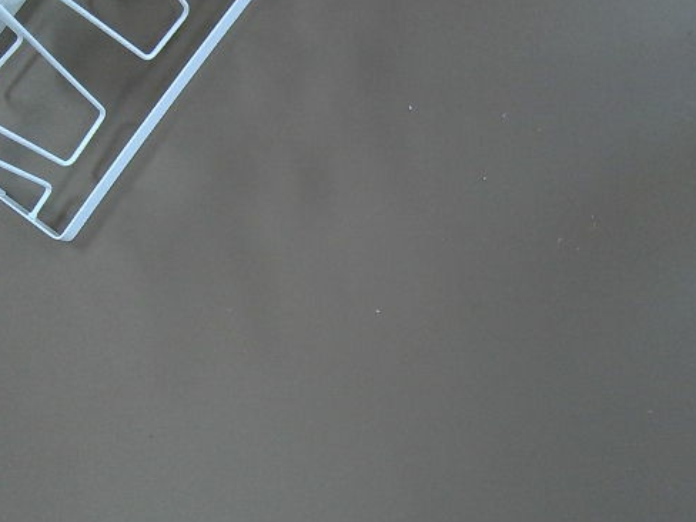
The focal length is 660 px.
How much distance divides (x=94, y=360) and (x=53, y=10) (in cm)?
23.6

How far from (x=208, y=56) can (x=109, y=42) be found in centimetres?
6.8

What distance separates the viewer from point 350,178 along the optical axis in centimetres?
42.5

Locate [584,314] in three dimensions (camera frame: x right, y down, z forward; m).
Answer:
(0.145, 0.033, 0.408)

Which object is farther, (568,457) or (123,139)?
(123,139)

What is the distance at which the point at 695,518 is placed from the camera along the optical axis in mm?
394

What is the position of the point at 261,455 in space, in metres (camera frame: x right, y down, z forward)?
(-0.054, 0.122, 0.415)

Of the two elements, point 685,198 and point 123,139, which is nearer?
point 685,198

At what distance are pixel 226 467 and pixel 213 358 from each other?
0.07 m

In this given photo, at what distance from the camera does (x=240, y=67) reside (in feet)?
1.43

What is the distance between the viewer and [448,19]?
428 millimetres

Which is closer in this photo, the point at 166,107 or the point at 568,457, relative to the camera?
the point at 568,457

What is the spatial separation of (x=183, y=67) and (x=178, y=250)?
0.396ft

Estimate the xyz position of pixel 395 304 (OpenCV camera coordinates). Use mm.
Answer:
(30, 27, 416)

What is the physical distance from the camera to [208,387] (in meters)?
0.42

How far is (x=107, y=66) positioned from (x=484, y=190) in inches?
10.25

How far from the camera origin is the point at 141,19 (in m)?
0.44

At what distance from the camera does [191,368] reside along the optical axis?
422 millimetres

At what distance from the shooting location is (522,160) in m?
0.42

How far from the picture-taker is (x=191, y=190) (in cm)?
43.1

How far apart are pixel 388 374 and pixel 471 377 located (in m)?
0.05
